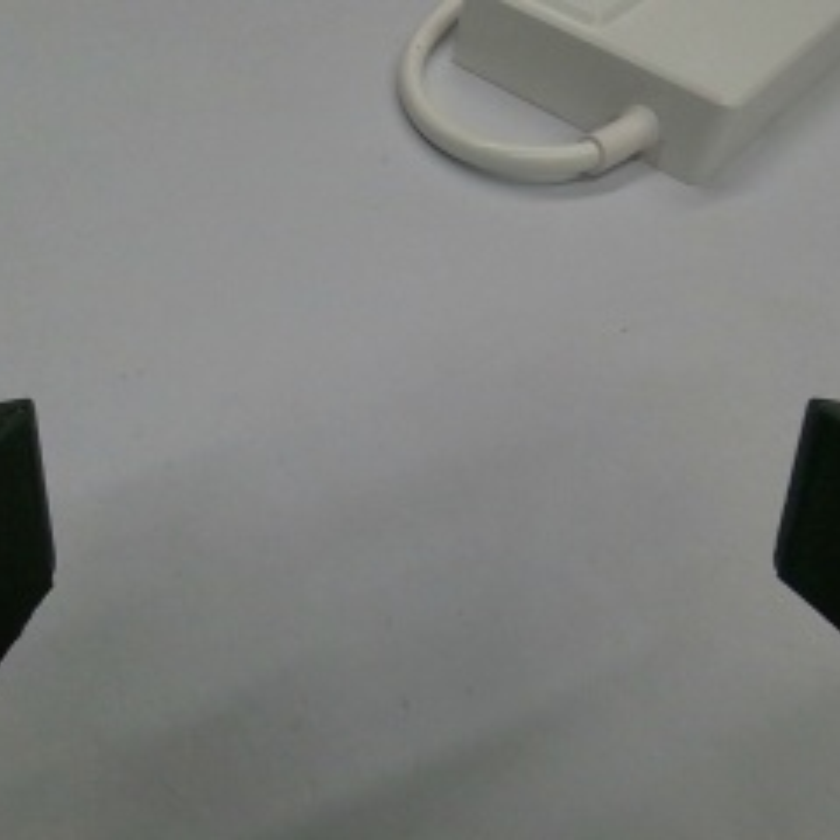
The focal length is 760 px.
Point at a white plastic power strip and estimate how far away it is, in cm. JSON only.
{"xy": [666, 75], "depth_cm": 19.5}
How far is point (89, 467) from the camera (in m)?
0.150
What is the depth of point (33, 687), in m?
0.125
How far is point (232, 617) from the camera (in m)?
0.134
